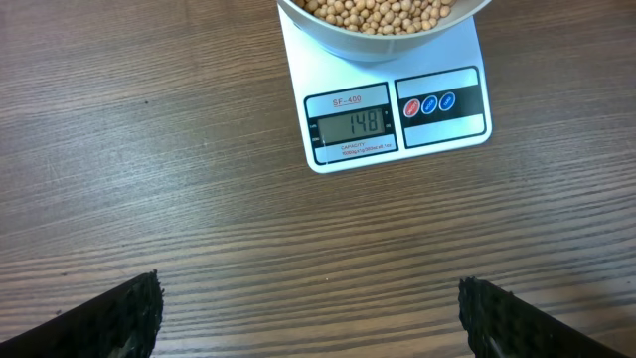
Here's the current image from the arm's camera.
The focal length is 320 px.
The z-distance from the camera to pixel [342, 305] is 10.7in.
Pixel [89, 292] and pixel [362, 164] are 10.1in apart.
Pixel [345, 306] has a depth from the camera of 10.7in.
The range from the camera to pixel [21, 62] is 11.1in.
From where the picture was taken, pixel [399, 171] is about 10.8in away.
distance from pixel [399, 171] to pixel [345, 306] is roughly 4.8in
The distance between the lens and pixel [313, 181] is 10.8in.
